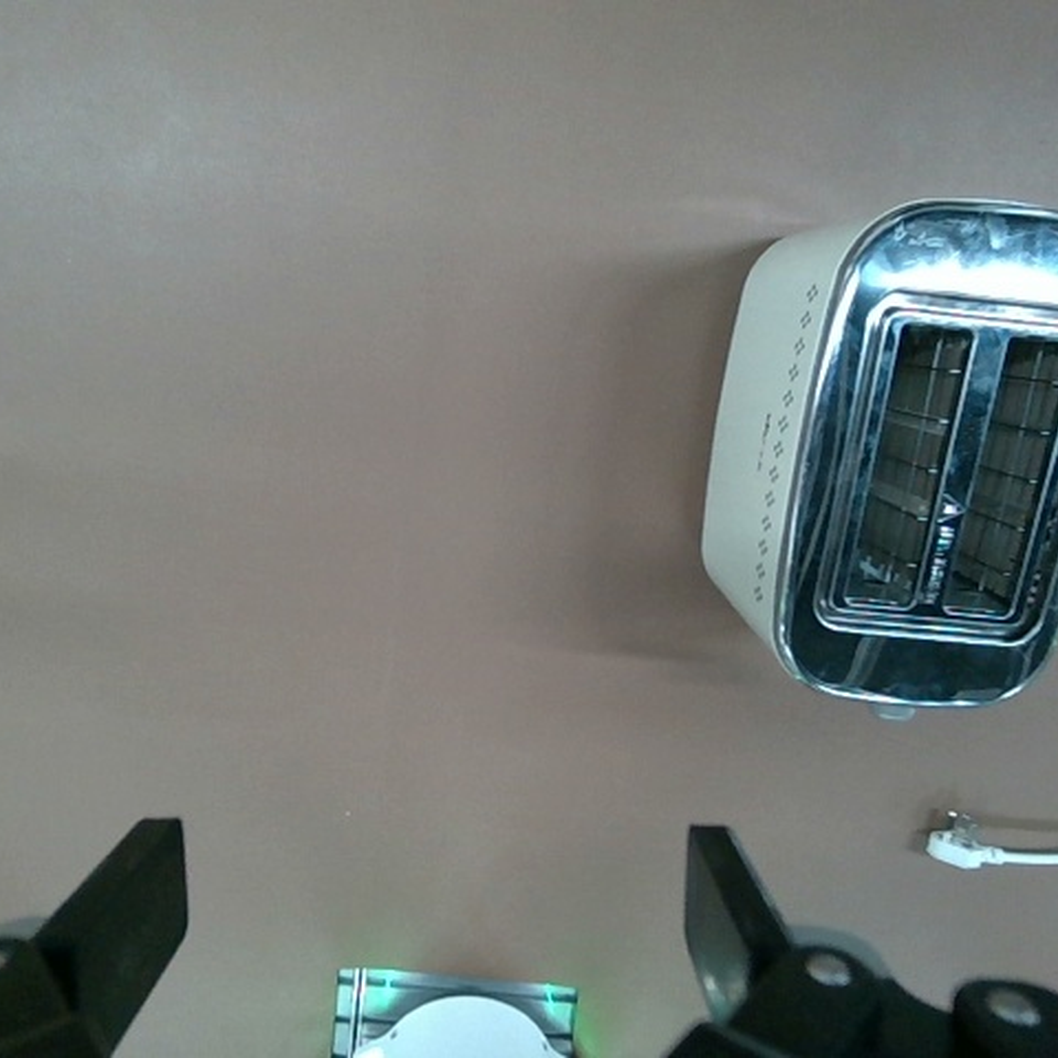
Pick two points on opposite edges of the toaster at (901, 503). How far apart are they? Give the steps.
Physical span: about 24.4 cm
Edge pixels: (860, 698), (966, 202)
Apparent span = sqrt((966 - 860)^2 + (698 - 202)^2) = 507 px
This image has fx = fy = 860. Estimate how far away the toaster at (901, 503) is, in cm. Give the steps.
Depth = focal length * physical span / apparent span = 860 * 24.4 / 507 = 41.4 cm
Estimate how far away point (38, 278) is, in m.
0.551
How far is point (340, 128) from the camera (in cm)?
53.4
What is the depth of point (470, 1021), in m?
0.672
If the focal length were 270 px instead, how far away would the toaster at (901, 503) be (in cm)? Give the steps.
Depth = focal length * physical span / apparent span = 270 * 24.4 / 507 = 13.0 cm
